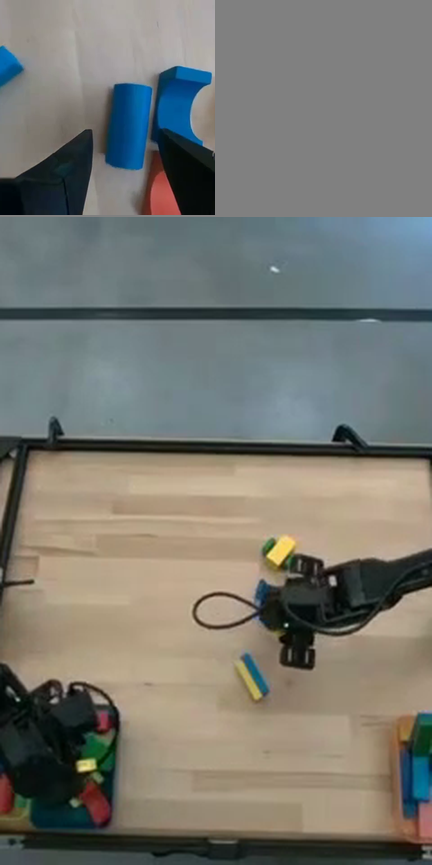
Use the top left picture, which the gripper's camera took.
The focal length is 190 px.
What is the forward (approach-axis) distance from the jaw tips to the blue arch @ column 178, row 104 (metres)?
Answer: Around 0.054 metres forward.
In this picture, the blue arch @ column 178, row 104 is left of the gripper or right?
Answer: Easy: right.
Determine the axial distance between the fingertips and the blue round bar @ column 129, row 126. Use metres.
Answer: 0.030 metres.
